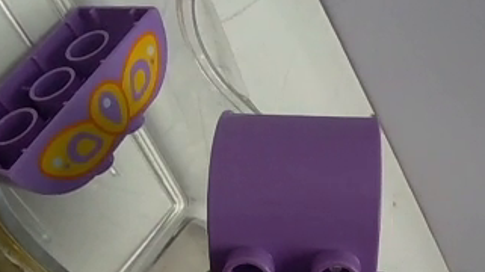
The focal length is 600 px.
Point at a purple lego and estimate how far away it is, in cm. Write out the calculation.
Position in the image: (295, 182)
Endpoints: (211, 247), (377, 253)
Size in the image = √((377 - 211)² + (253 - 247)²) = 166 px
Real size ≈ 3.3 cm
Distance = focal length · real size / size in the image = 600 · 3.3 / 166 = 11.9 cm
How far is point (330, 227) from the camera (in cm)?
11.4
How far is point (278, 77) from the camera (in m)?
0.280
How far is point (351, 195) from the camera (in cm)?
11.3
